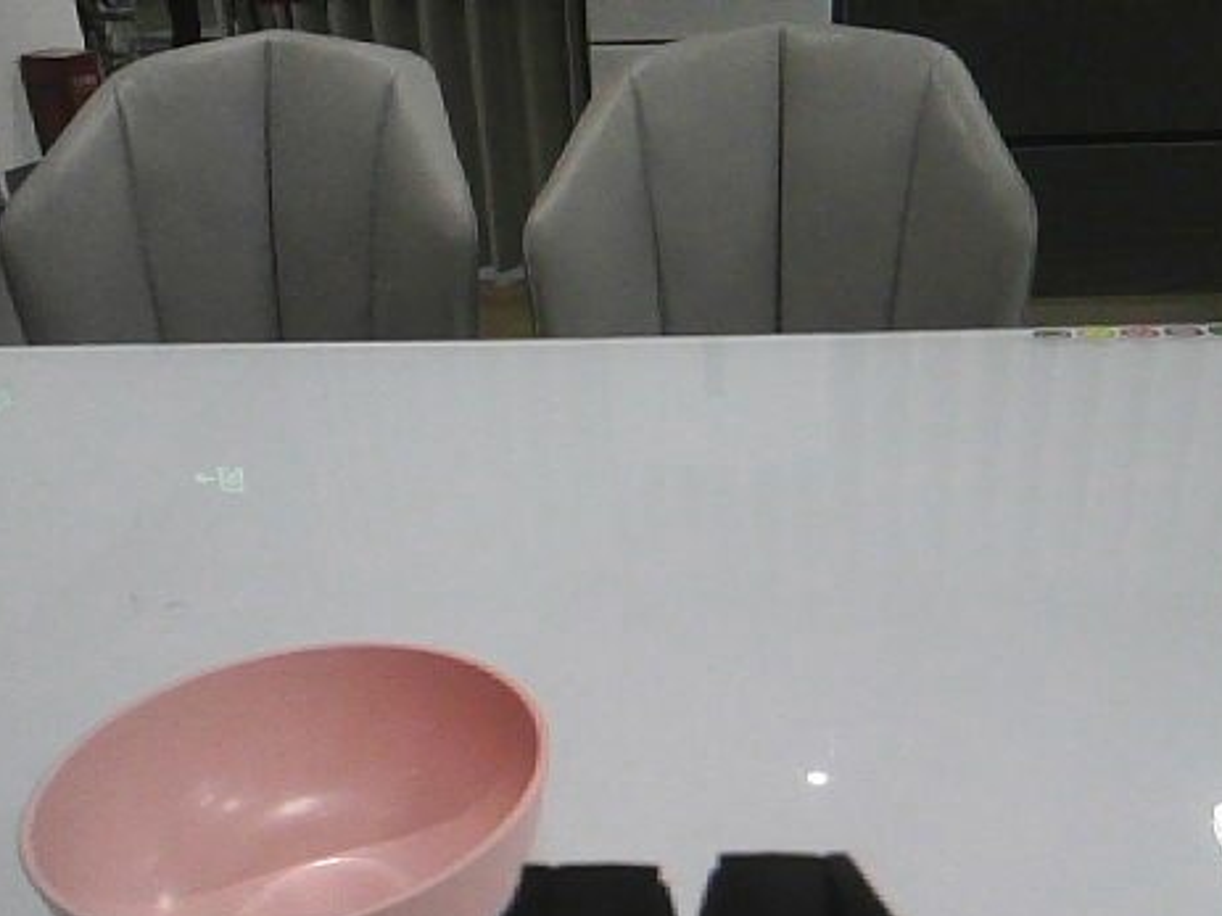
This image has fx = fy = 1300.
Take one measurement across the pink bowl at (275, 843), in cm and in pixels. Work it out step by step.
True size ≈ 12.6 cm
Opposite edges: (22, 835), (531, 835)
Size in pixels = 531 - 22 = 509 px
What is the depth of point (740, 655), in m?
0.511
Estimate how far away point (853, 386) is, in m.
0.788
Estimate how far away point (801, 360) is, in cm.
84.0
